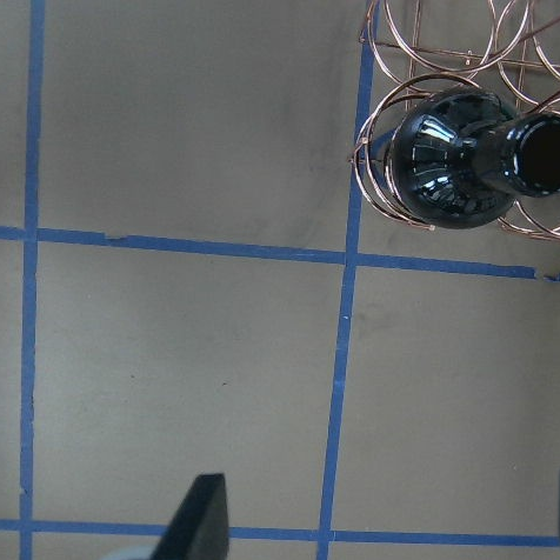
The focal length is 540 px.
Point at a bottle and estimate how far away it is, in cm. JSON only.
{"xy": [465, 155], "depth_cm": 24.1}
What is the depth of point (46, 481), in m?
0.440
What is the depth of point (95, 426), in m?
0.437
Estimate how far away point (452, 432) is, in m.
0.464
